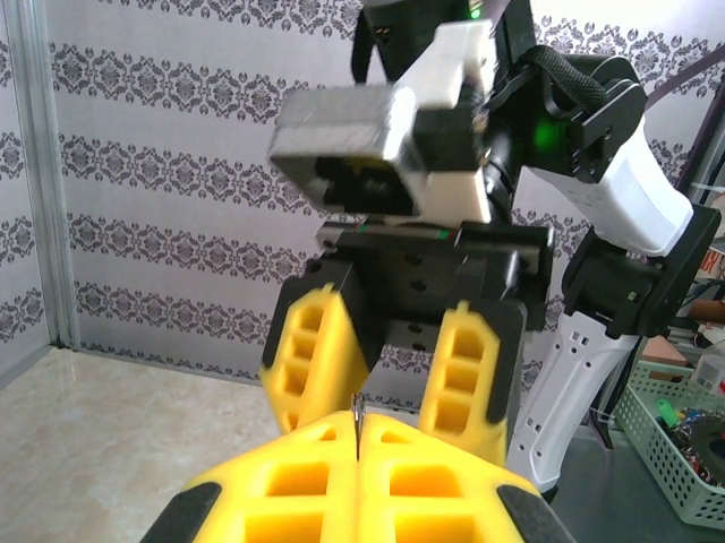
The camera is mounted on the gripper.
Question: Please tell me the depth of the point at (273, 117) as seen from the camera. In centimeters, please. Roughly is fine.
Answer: 68 centimeters

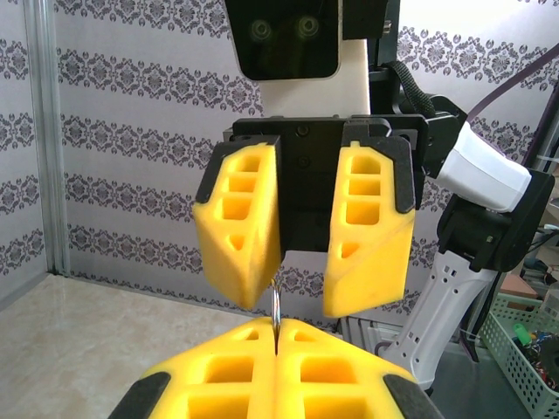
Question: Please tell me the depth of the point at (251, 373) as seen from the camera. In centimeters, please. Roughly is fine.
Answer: 7 centimeters

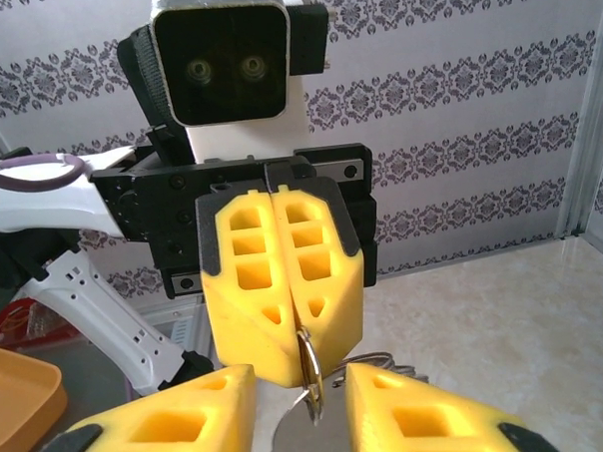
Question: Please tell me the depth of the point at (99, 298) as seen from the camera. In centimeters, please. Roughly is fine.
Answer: 44 centimeters

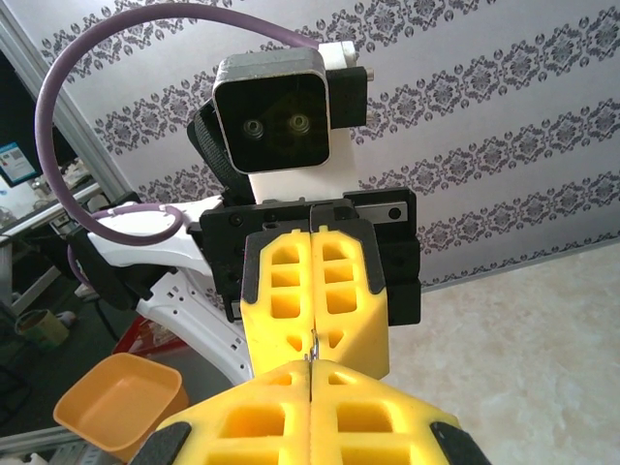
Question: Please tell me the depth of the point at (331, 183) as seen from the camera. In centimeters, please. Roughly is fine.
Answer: 19 centimeters

